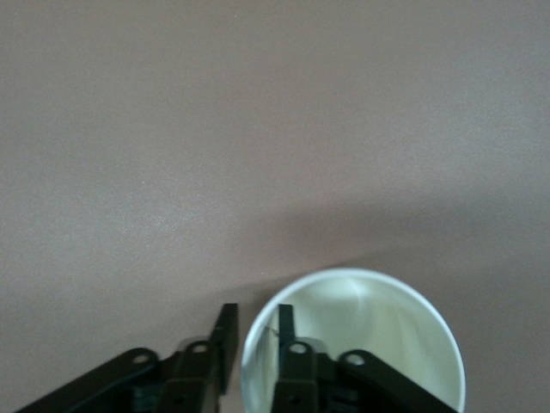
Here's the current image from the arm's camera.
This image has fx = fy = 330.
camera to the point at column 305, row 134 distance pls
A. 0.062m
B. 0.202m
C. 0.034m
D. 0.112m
B.
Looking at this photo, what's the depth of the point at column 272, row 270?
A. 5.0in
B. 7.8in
B.
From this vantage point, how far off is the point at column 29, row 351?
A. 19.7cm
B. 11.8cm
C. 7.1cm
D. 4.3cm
A.
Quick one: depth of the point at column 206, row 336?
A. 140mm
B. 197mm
B.
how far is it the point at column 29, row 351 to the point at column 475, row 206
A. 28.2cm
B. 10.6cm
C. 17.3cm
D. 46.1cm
A.
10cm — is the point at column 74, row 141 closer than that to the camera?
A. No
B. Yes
A.
